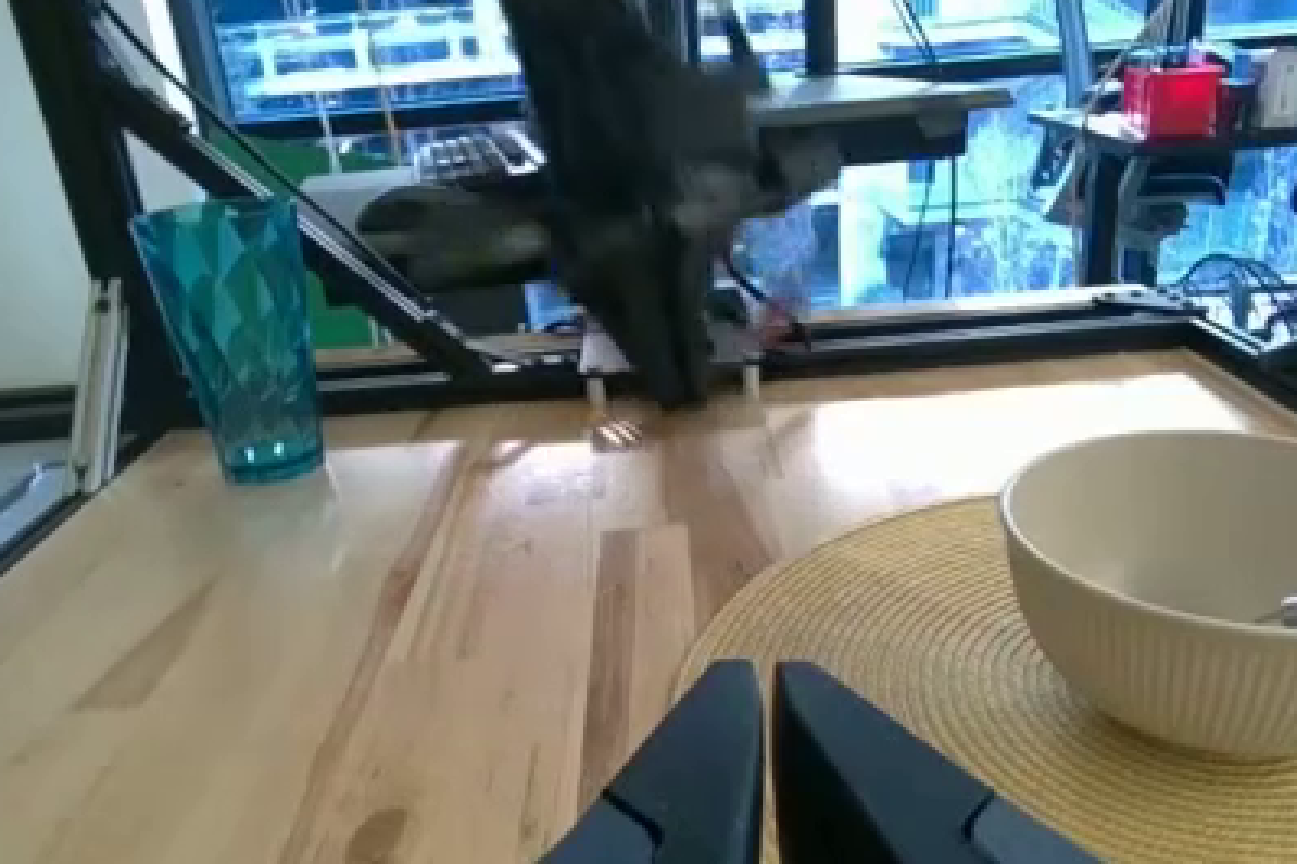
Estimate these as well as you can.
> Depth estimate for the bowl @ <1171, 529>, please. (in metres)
0.413 metres.
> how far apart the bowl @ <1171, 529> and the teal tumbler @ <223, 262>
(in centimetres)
50.3 centimetres.
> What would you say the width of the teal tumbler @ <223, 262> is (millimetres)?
75 millimetres.
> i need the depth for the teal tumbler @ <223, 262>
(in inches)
23.2 inches.
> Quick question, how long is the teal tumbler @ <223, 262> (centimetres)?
16.4 centimetres.
